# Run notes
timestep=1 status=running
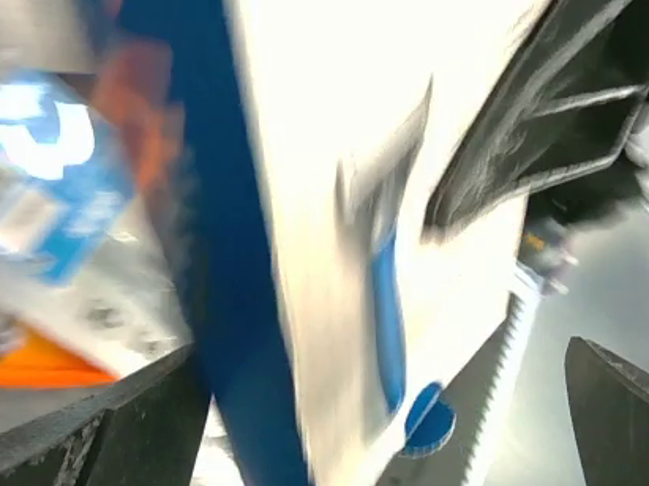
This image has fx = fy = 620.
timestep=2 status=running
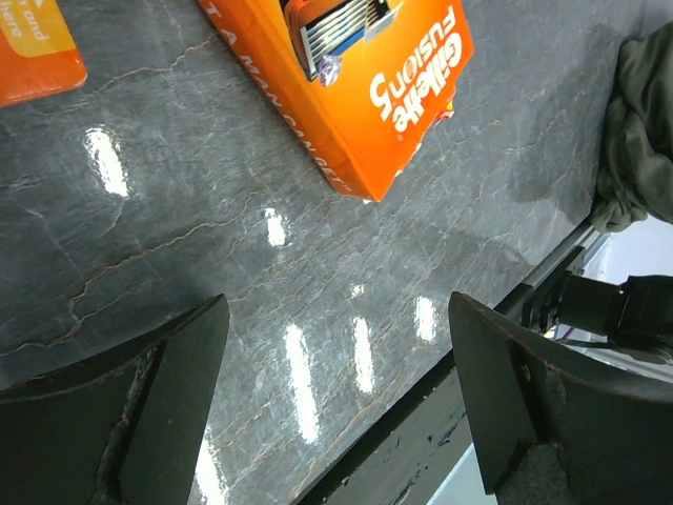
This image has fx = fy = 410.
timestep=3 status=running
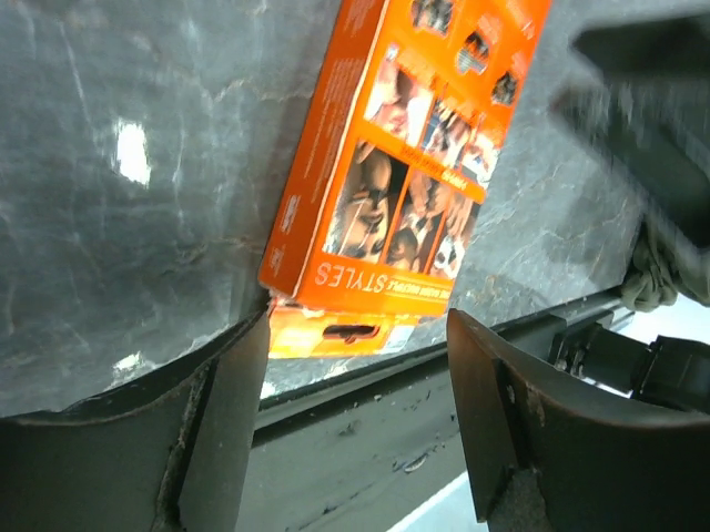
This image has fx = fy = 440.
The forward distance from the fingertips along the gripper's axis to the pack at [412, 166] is two inches.
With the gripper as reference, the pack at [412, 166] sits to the right.
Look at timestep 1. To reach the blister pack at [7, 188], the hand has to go left.
